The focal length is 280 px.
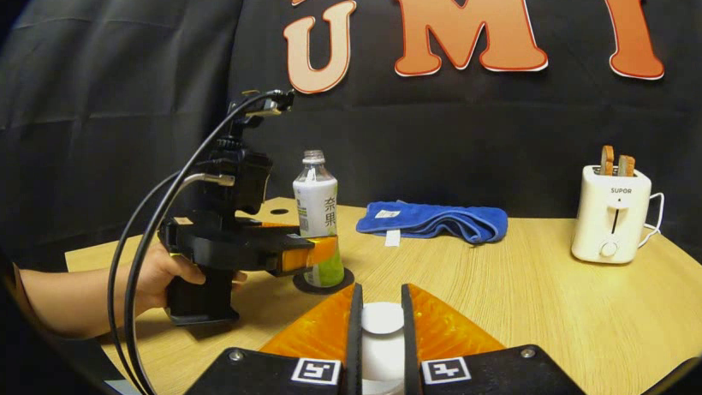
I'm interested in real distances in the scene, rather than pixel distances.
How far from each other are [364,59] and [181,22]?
93.0 centimetres

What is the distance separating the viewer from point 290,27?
0.750m

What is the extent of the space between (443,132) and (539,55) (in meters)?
0.303

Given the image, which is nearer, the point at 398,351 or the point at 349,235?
the point at 398,351

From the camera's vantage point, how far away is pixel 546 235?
1.460 ft

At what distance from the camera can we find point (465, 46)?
0.477 meters

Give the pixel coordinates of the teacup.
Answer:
[381, 386]

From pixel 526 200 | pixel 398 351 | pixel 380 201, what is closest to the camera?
pixel 398 351

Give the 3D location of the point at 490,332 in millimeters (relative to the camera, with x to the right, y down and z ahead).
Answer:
(146, 177, 239)

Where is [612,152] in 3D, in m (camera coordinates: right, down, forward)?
(0.437, -0.069, 0.294)

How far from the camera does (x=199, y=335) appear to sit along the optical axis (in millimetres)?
261

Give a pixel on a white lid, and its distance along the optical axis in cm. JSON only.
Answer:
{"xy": [383, 320], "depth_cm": 12.0}

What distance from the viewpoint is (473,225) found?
1.583ft

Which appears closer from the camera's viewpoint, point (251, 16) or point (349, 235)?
point (349, 235)

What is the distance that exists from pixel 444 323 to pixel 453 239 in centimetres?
44.2

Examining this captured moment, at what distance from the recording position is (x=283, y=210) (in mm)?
822

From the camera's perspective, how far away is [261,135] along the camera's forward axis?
948 mm

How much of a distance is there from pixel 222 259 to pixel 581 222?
0.480 m

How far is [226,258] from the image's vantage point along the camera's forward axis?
0.214m

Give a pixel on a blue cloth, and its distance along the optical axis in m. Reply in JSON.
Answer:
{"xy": [433, 220], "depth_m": 0.551}
